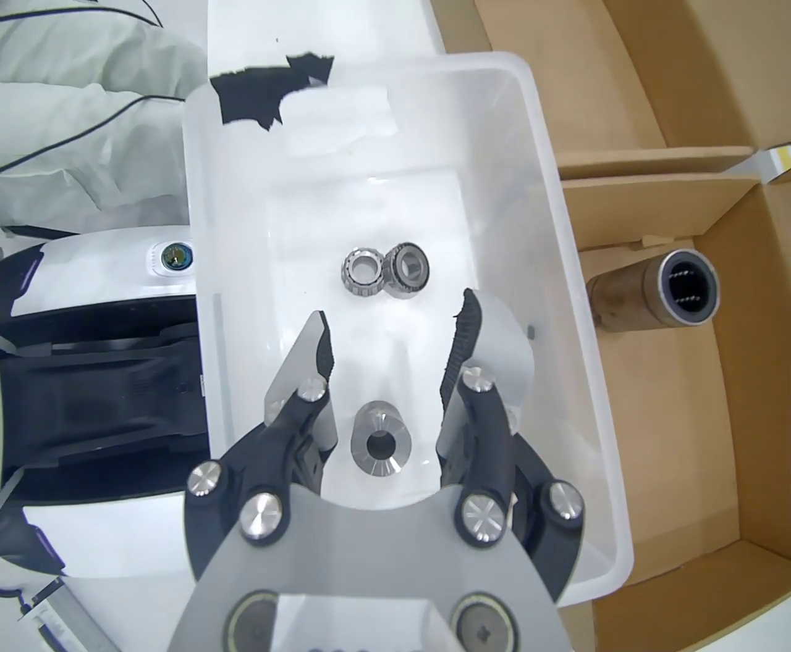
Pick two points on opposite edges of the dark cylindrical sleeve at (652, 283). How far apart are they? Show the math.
True size ≈ 4.7 cm
Edge pixels: (646, 259), (663, 328)
Size in pixels = √((663 - 646)² + (328 - 259)²) = 71 px
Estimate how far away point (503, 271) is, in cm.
21.6
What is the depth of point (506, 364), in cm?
9.4
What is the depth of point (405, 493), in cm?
22.3
